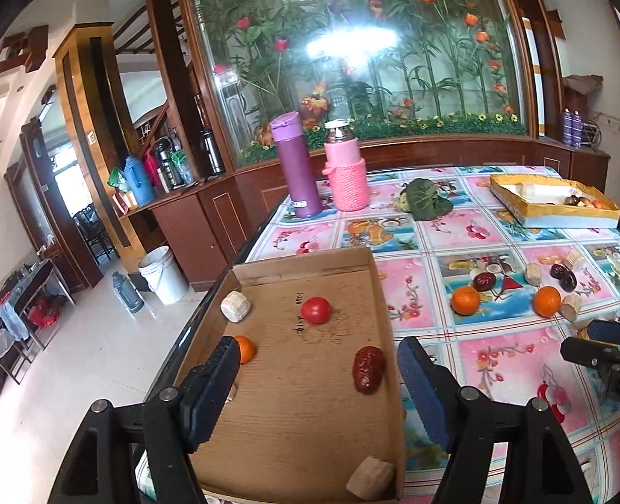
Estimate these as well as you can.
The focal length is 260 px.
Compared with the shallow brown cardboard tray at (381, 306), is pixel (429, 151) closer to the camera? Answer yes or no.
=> no
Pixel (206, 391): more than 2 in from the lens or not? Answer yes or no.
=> yes
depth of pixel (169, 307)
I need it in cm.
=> roughly 178.9 cm
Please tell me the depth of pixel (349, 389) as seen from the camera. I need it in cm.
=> roughly 21.4 cm
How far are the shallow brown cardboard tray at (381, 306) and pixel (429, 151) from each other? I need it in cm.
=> roughly 123.4 cm
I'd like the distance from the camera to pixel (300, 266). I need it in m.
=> roughly 0.372 m
